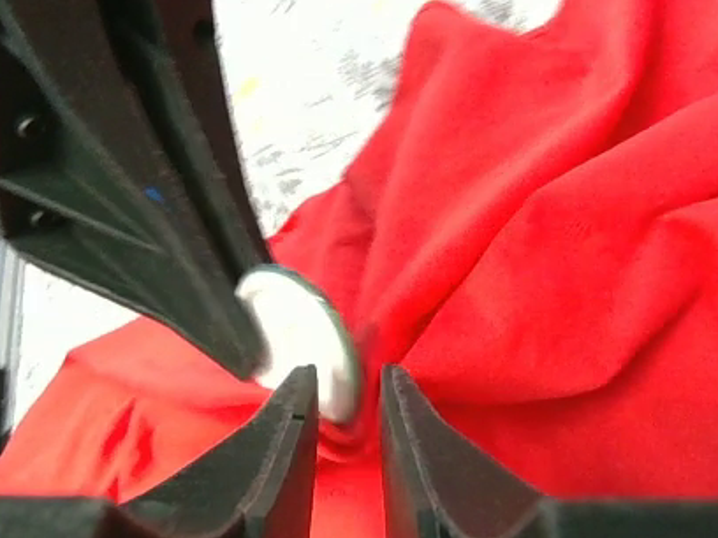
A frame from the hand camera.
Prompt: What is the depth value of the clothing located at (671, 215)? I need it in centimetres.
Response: It's roughly 18.3 cm from the lens.

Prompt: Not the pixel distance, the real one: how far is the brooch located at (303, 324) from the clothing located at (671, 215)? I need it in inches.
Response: The distance is about 4.1 in.

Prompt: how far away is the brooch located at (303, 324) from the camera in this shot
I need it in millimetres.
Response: The depth is 152 mm.

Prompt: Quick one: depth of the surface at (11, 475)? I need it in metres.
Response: Around 0.415 m.

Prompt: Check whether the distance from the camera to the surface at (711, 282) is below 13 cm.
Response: No.

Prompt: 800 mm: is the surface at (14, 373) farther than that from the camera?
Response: No.

